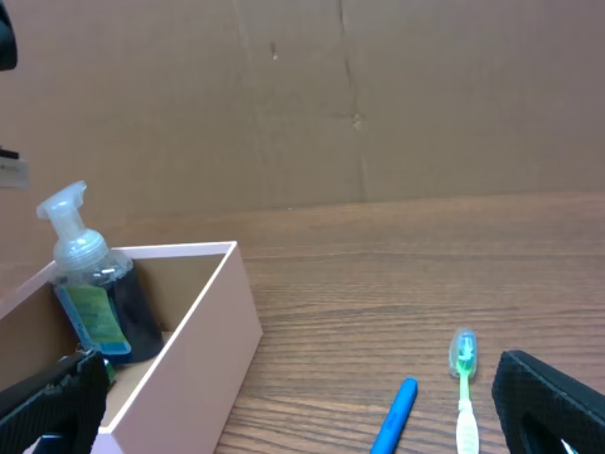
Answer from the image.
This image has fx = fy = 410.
Query: If the bottle at x=95, y=279 is the target, is a leftward correction in the camera view the wrong move?
Result: No
Query: If the bottle at x=95, y=279 were pushed sideways toward the image's middle, would it go right or left?
Result: Right
